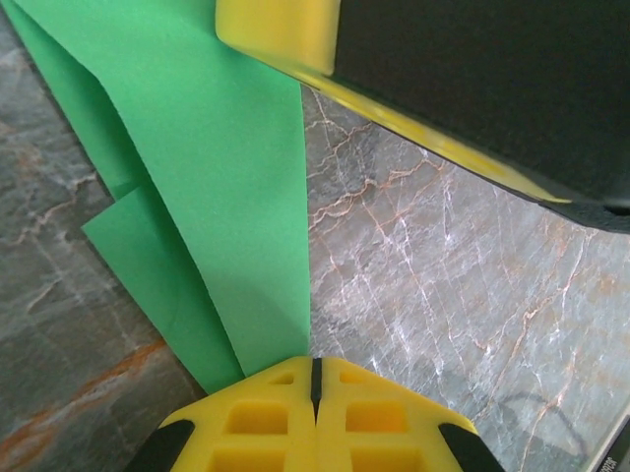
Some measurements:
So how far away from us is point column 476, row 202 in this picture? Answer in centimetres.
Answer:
13.9 cm
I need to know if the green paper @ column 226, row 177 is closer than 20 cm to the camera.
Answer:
yep
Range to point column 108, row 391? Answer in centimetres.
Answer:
6.7 cm
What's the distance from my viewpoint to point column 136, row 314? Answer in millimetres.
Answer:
69 mm
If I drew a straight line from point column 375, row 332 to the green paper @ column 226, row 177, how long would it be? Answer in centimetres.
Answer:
6.4 cm
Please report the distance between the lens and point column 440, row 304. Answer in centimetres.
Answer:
13.1 cm
